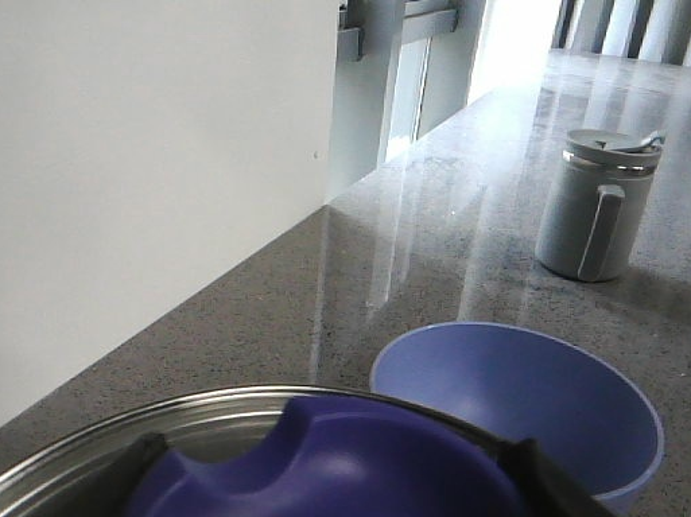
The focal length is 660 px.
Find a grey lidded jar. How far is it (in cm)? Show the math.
Position in the image: (593, 202)
Edge pixels: (553, 186), (641, 213)
Size in the image = sqrt((641 - 553)**2 + (213 - 186)**2) = 92 px
Physical size ~ 7.9 cm
Distance from the camera = focal length * physical size / size in the image = 660 * 7.9 / 92 = 56.7 cm
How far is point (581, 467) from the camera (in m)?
0.385
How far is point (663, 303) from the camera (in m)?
0.599
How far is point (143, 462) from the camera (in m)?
0.093
